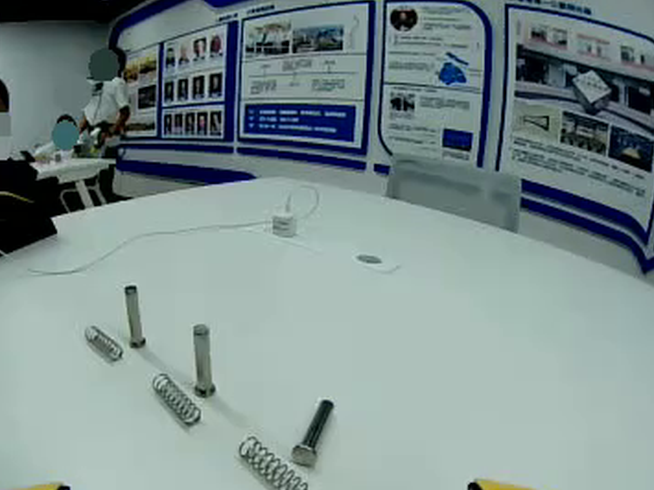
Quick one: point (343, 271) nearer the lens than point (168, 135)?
yes
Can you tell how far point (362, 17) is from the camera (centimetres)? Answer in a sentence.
The range from the camera to point (362, 17) is 225 cm.
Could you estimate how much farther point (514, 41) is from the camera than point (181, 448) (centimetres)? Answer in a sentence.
How much farther point (514, 41) is than point (181, 448) from the camera: 156 cm.
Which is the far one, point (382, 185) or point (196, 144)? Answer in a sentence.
Of point (382, 185) and point (196, 144), the more distant from the viewpoint is point (196, 144).
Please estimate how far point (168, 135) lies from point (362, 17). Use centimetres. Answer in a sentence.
The real-world distance between point (168, 135) and point (362, 17) is approximately 232 cm.
